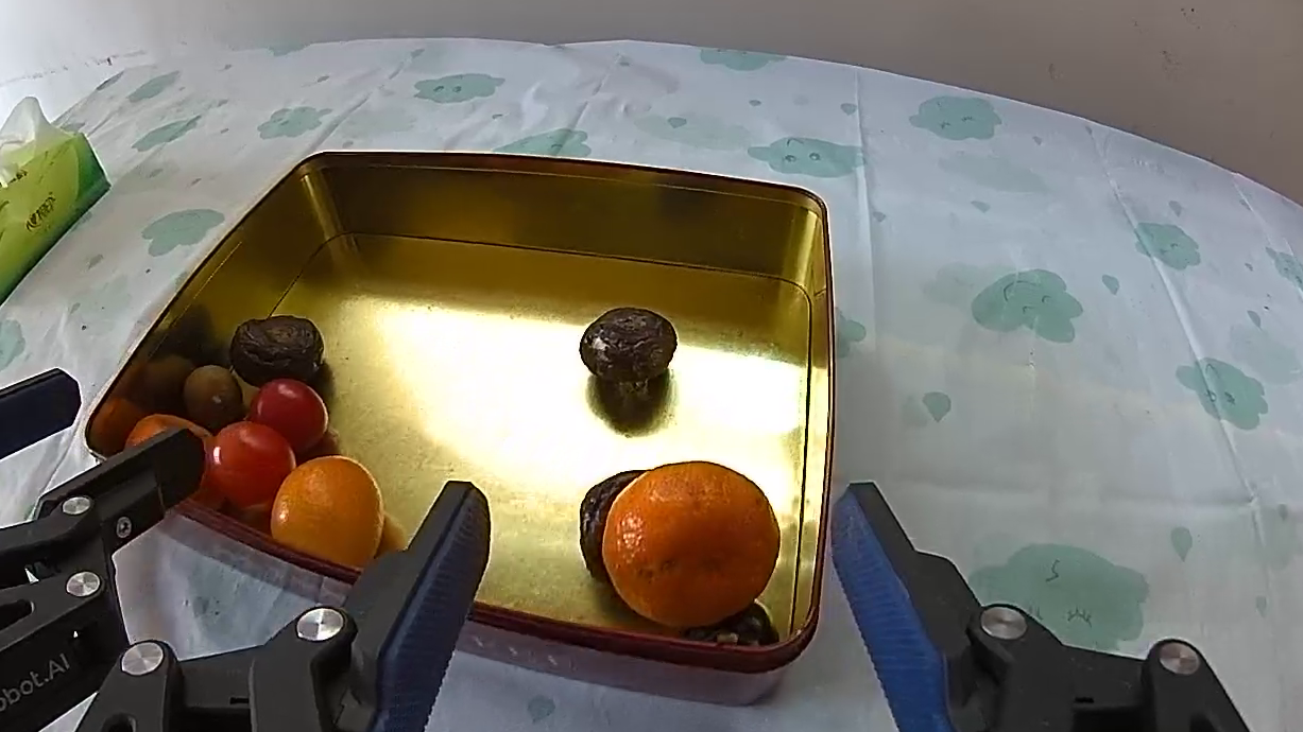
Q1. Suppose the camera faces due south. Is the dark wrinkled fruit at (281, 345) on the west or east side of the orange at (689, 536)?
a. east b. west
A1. a.

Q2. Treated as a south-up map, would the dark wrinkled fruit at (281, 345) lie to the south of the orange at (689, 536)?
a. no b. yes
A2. b.

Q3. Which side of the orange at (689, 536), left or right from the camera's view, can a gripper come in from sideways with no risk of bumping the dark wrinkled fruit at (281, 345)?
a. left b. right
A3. b.

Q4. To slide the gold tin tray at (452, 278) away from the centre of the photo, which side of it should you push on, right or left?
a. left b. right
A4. b.

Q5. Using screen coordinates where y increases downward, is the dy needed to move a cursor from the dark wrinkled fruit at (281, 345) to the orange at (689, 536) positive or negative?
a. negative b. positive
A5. b.

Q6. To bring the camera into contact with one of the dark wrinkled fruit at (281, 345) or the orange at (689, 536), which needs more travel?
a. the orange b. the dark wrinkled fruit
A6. b.

